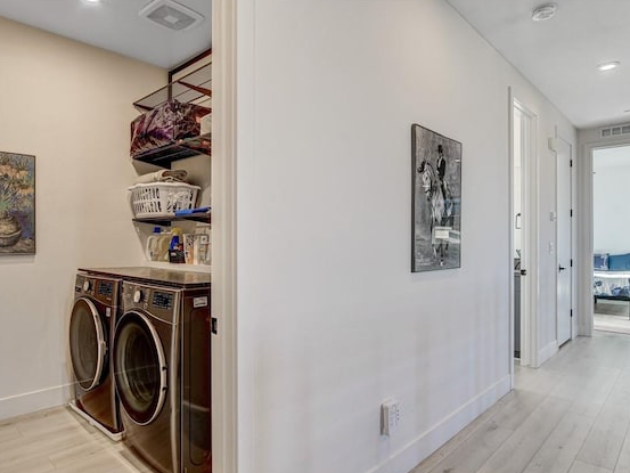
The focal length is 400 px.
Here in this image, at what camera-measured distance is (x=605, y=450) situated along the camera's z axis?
2.31 m

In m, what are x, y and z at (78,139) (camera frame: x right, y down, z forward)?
(-1.67, -0.68, 2.76)

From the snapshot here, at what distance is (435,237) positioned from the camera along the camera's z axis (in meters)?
2.25

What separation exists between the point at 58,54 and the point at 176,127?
1.07 metres

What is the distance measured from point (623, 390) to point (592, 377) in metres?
0.30

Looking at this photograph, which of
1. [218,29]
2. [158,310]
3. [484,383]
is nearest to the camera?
[218,29]

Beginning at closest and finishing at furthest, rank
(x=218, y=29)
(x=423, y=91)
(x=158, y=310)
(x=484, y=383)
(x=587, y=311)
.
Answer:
(x=218, y=29), (x=158, y=310), (x=423, y=91), (x=484, y=383), (x=587, y=311)

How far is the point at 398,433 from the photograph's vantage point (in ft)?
6.39

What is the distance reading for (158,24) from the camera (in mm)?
2506

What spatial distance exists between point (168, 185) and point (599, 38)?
10.2 feet

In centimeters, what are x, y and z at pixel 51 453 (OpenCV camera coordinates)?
(-139, 114, 206)

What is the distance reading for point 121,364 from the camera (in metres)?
2.11

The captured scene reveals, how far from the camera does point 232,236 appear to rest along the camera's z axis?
1.30 m

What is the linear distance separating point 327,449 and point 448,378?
1.06 m

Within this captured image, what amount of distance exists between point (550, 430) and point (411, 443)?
1.08m

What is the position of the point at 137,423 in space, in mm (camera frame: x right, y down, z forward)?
(-879, 924, 1948)

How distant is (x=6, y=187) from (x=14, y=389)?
128 cm

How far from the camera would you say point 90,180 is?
283 centimetres

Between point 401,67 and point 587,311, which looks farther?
point 587,311

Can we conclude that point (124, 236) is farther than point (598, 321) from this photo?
No

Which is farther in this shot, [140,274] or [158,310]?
[140,274]

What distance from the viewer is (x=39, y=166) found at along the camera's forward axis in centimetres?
258

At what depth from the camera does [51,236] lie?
2.64 meters
